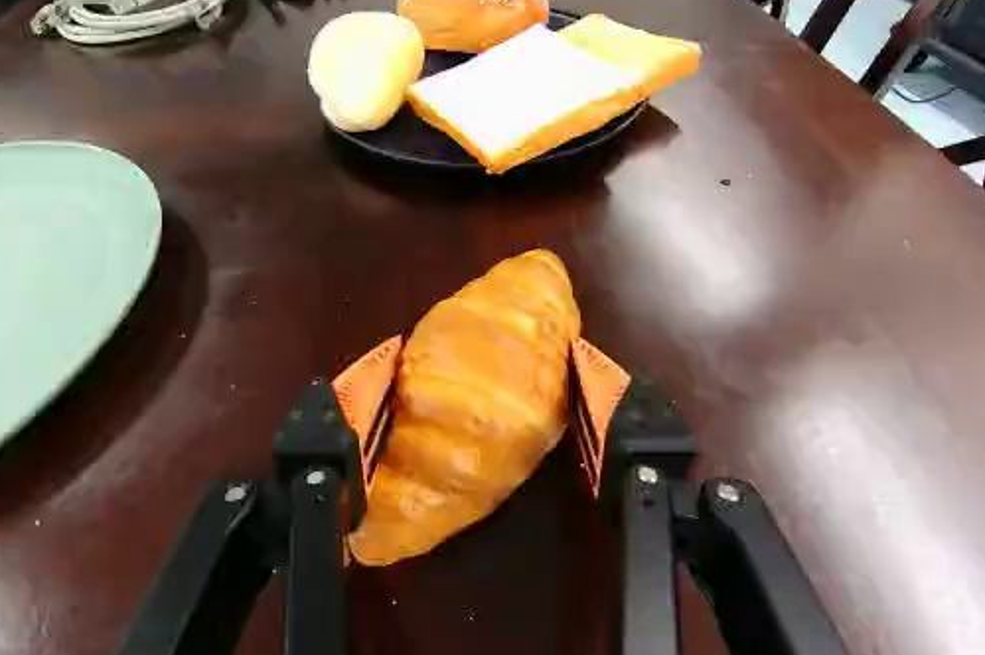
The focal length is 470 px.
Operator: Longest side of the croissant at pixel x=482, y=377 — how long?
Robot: 11.0 cm
